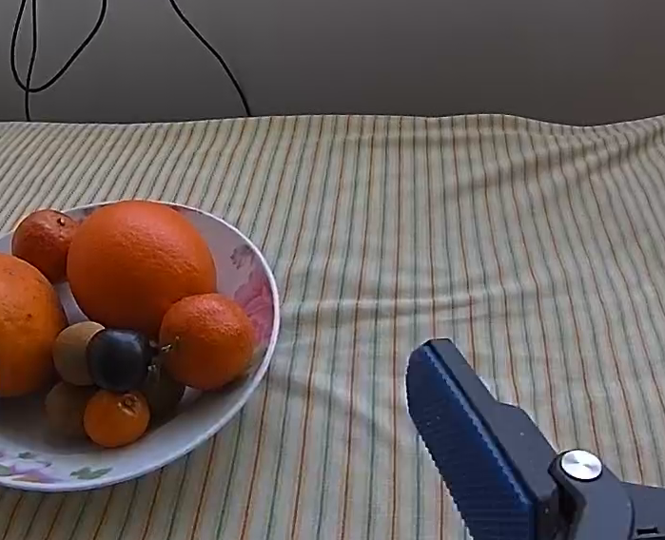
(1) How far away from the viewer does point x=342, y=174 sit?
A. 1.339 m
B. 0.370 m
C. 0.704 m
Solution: B
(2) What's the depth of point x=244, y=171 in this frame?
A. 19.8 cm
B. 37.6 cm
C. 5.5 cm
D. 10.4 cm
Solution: B
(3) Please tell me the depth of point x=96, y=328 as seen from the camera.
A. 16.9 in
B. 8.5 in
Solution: B
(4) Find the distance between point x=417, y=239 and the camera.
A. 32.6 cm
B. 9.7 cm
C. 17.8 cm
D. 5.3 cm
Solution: A
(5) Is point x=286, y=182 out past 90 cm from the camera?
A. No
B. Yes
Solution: A
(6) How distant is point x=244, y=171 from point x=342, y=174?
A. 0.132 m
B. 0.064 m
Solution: B
